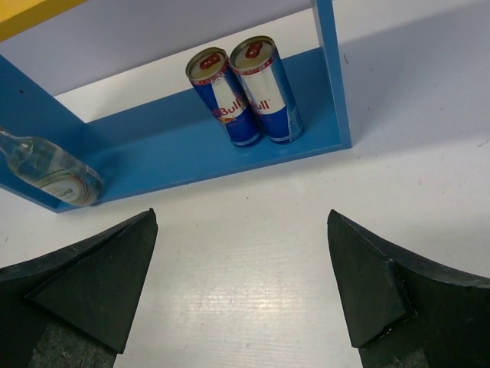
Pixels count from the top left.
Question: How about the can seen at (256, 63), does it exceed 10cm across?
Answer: no

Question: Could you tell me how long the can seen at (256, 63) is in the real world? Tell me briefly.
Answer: The physical length of the can seen at (256, 63) comes to roughly 13.6cm.

